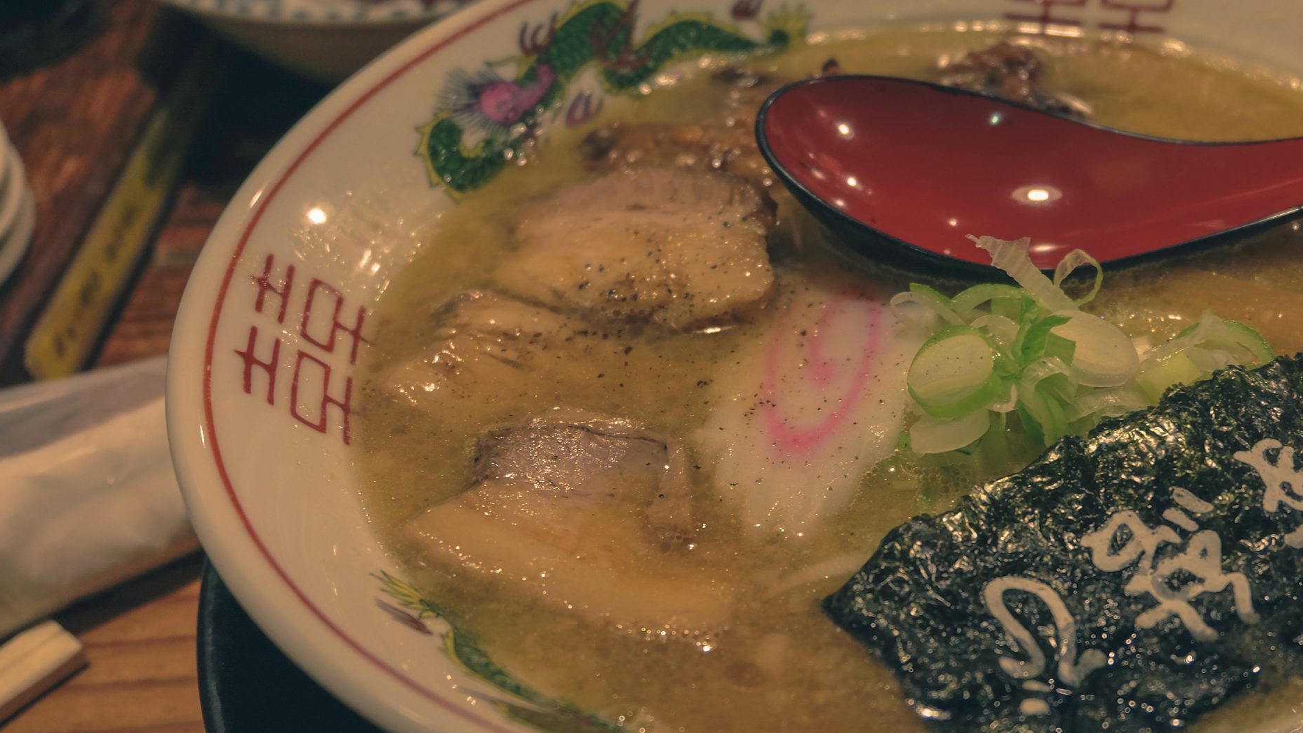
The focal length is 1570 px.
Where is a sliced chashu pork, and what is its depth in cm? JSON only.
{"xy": [581, 524], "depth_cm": 21.5}
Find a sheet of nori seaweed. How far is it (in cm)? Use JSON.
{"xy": [1161, 657], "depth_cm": 18.8}
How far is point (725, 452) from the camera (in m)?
0.227
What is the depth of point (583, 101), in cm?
28.6
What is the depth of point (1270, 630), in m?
0.191
